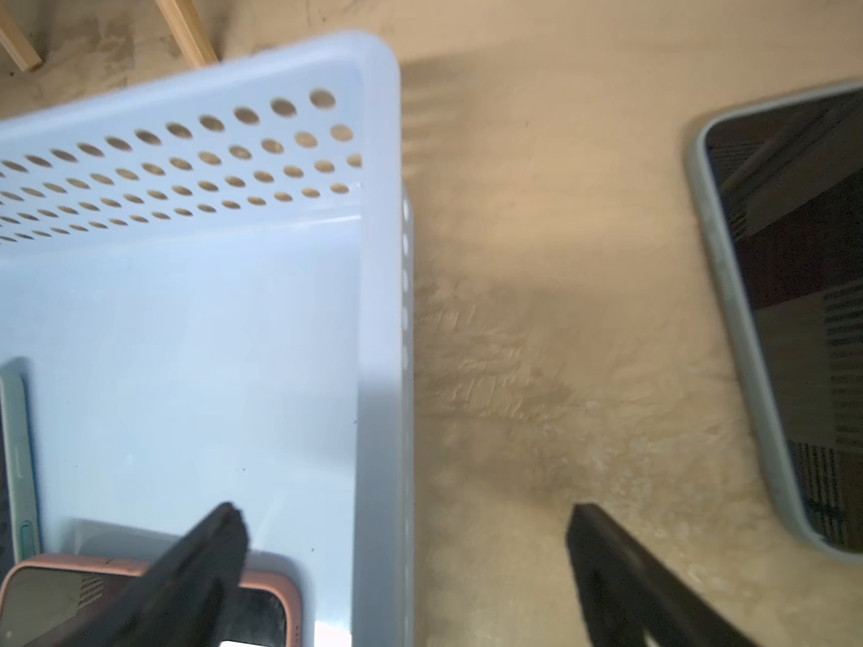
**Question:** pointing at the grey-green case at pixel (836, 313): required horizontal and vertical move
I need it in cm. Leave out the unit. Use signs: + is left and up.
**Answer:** (-15.0, 3.3)

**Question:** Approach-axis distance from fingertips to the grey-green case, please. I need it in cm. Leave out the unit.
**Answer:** 5.3

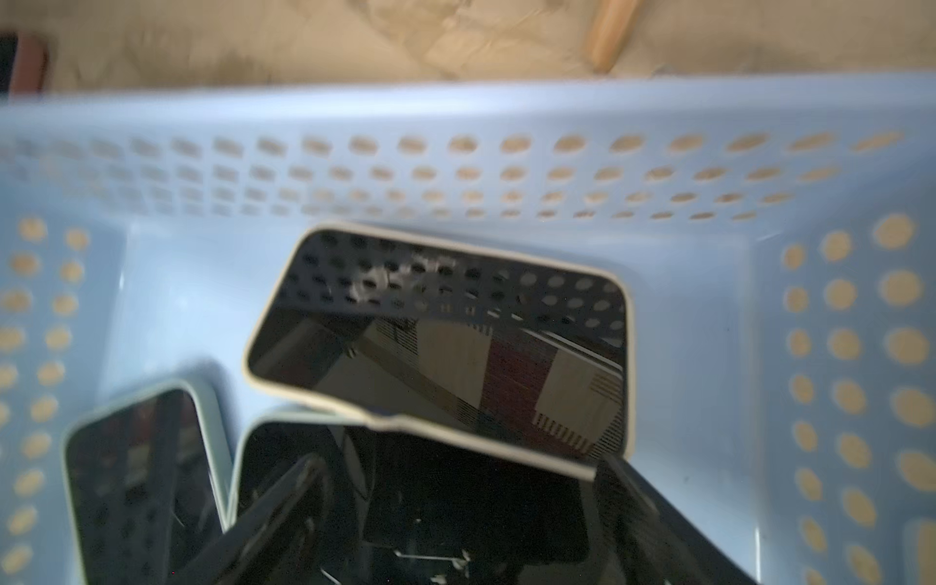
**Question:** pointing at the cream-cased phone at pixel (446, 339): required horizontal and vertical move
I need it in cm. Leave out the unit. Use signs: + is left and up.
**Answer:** (0.8, 0.8)

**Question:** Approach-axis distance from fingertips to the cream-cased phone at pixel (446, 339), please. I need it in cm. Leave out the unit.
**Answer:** 5.3

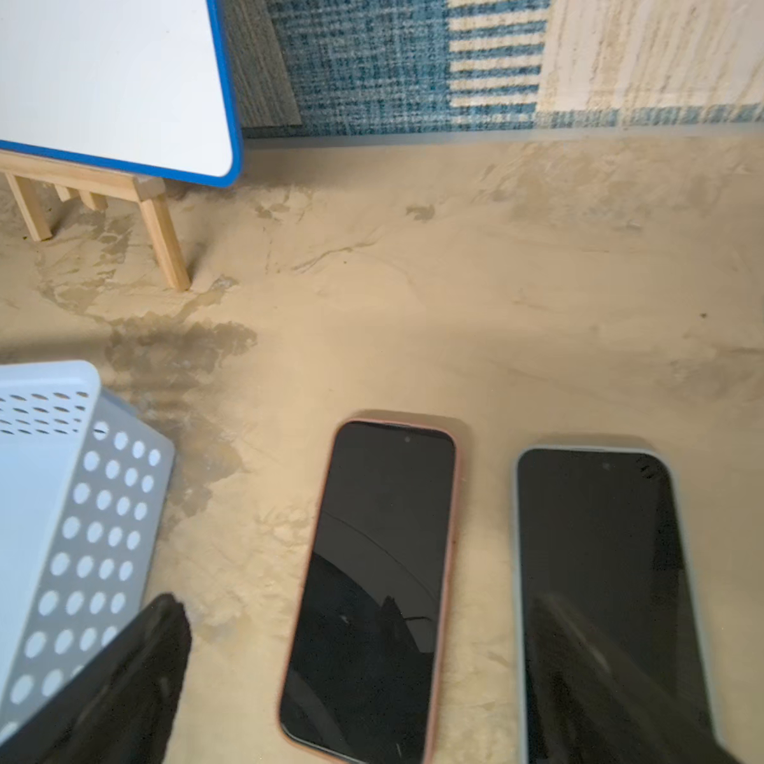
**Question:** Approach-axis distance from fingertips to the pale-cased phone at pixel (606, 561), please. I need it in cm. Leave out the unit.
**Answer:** 8.4

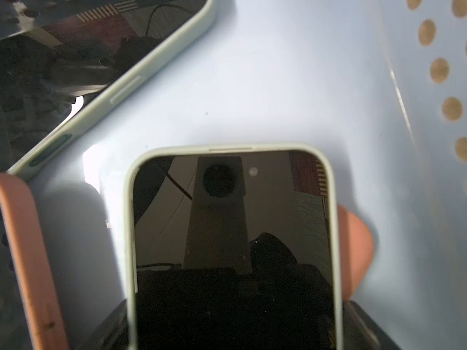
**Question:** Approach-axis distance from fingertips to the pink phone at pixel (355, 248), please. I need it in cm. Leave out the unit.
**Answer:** 1.0

